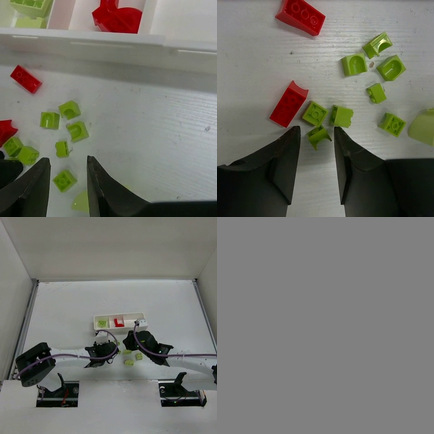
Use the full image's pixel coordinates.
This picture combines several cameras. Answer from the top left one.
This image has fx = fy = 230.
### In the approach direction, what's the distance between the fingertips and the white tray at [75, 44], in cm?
10.4 centimetres

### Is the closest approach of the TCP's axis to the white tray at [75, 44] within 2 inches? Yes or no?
yes

